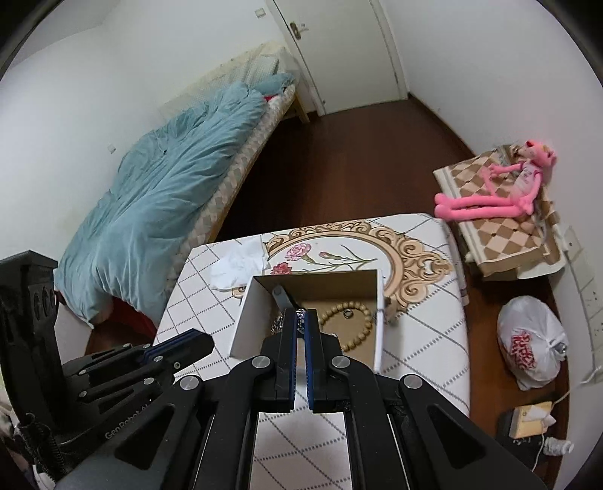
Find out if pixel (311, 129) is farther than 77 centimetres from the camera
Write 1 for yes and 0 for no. 1
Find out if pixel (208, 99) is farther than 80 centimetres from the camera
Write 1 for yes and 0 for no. 1
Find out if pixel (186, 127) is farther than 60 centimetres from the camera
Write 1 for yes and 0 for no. 1
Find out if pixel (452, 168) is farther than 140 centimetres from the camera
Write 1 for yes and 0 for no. 0
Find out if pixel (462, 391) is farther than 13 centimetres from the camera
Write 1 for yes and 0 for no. 1
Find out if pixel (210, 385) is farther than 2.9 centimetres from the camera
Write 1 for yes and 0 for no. 1
